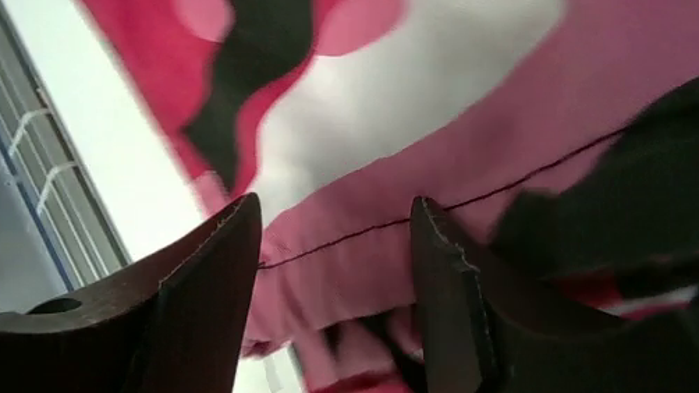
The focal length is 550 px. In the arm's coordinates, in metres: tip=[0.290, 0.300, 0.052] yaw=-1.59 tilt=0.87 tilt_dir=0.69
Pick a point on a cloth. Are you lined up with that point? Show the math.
Cloth: pixel (522, 17)
Spot straight below the gripper: (362, 198)
Error right in the image ≈ 0.043 m
Error up in the image ≈ 0.052 m
Image right, in the arm's axes = (cos(yaw), sin(yaw)) = (cos(-1.59), sin(-1.59)) = (-0.019, -1.000)
Image up, in the arm's axes = (-sin(yaw), cos(yaw)) = (1.000, -0.019)
Move = error right * image right + error up * image up = 0.043 * (-0.019, -1.000) + 0.052 * (1.000, -0.019) = (0.051, -0.044) m
Target = tip + move = (0.290, 0.300) + (0.051, -0.044) = (0.341, 0.256) m
Distance to move = sqrt(0.051^2 + (-0.044)^2) = 0.067 m
Lined up (within 0.02 m)? 0.067 >= 0.02, so no
